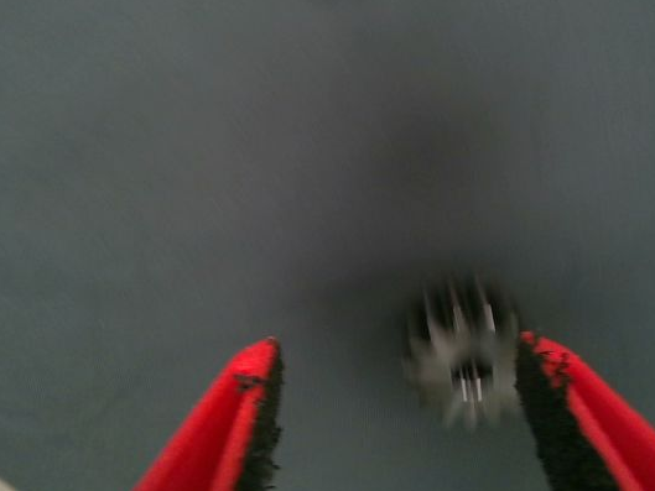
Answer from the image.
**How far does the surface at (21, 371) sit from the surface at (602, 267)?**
Around 260 mm.

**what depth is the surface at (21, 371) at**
Around 232 mm.

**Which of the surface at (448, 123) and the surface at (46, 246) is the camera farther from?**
The surface at (46, 246).

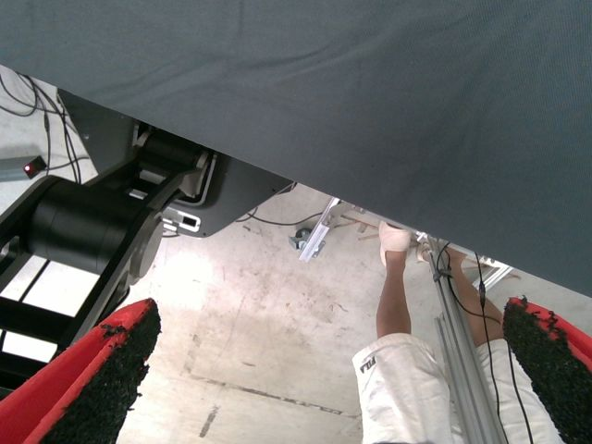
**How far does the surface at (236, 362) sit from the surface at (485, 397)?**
Around 1318 mm.

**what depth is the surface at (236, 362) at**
Around 1869 mm.

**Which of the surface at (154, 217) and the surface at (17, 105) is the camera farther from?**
The surface at (17, 105).

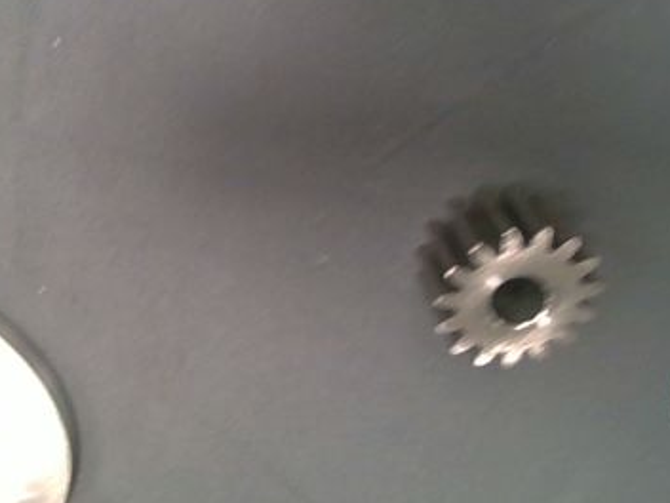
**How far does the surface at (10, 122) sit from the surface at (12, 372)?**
Around 73 mm.

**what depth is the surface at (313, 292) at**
Around 218 mm.

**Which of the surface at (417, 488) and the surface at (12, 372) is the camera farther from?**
The surface at (417, 488).

